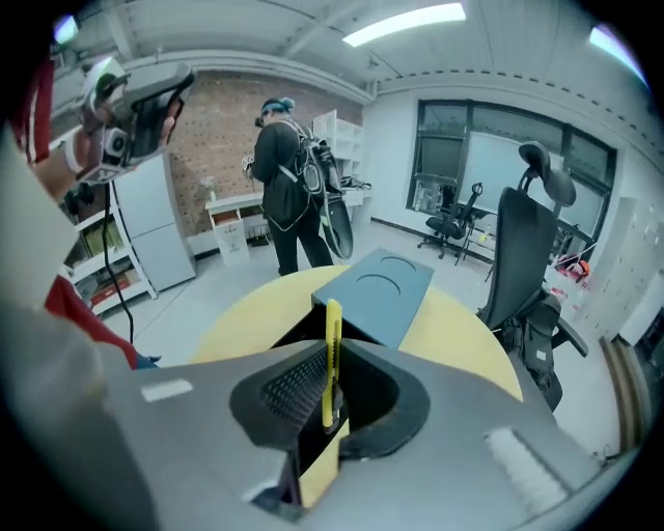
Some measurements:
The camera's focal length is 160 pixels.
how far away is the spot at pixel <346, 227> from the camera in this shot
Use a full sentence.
Relative to the camera, the spot at pixel <346, 227> sits at a depth of 1.102m.
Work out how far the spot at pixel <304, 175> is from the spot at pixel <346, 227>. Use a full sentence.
The Euclidean distance from the spot at pixel <304, 175> to the spot at pixel <346, 227> measures 0.448m.
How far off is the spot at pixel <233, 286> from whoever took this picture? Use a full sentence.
The distance from the camera to the spot at pixel <233, 286> comes out to 1.426m.
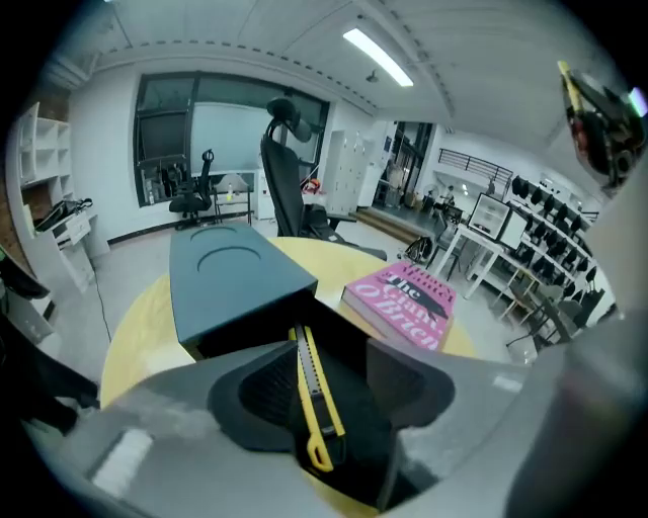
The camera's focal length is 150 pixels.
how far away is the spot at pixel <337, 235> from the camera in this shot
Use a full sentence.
Relative to the camera, the spot at pixel <337, 235> sits at a depth of 0.951m.
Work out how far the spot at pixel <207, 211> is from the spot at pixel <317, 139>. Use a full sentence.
The Euclidean distance from the spot at pixel <207, 211> to the spot at pixel <317, 139> measures 2.616m.
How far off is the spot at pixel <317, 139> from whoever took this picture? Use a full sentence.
The distance from the camera to the spot at pixel <317, 139> comes out to 2.739m.
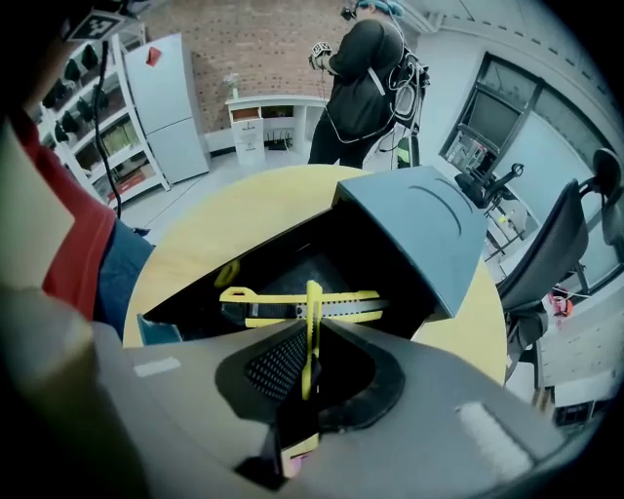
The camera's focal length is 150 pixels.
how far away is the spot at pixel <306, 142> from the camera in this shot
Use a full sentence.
Relative to the camera, the spot at pixel <306, 142> sits at a depth of 1.957m.
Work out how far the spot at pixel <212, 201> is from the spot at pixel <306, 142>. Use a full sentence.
The Euclidean distance from the spot at pixel <212, 201> to the spot at pixel <306, 142> measures 2.328m.
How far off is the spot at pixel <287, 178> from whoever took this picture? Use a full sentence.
The distance from the camera to the spot at pixel <287, 178> comes out to 0.234m.
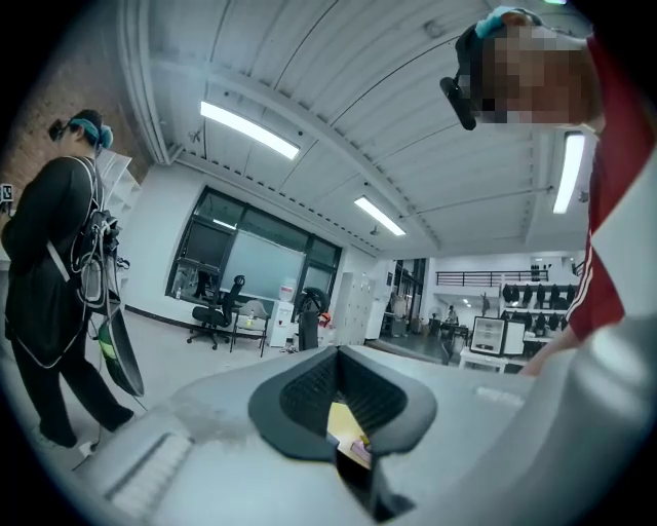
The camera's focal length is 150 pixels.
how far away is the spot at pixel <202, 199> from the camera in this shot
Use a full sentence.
Relative to the camera, the spot at pixel <202, 199> sits at a depth of 2.348m.
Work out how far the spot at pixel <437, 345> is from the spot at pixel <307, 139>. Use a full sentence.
The Euclidean distance from the spot at pixel <437, 345> to the spot at pixel <307, 139> measures 5.613m.
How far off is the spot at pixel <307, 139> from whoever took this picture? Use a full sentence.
The distance from the camera to the spot at pixel <307, 139> comes out to 1.559m.
